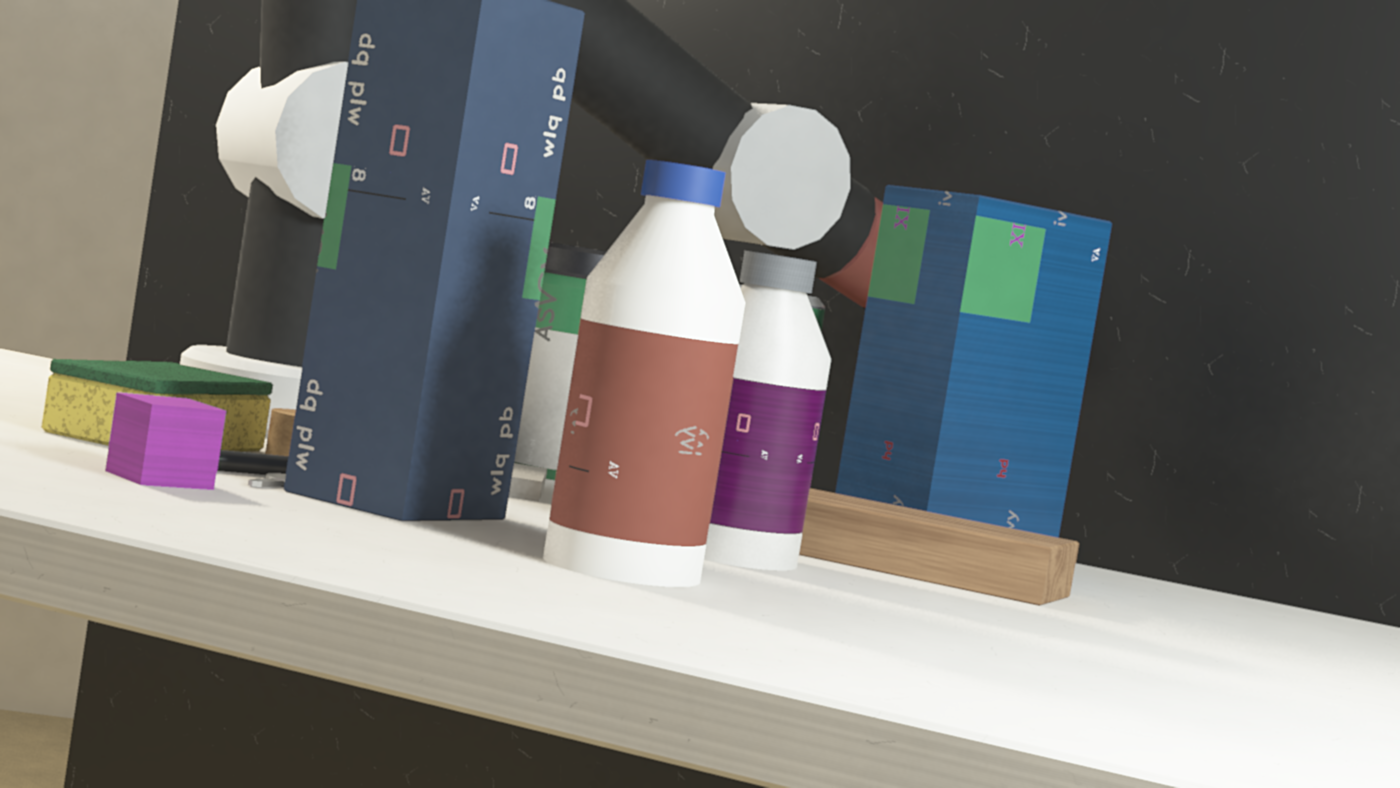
i need the depth for the block seen at 938,549
0.999 m
The bottle seen at 770,419 is how far from the block seen at 938,549?
0.103 m
What's the camera depth reading for the spot at pixel 411,518?
0.930 m
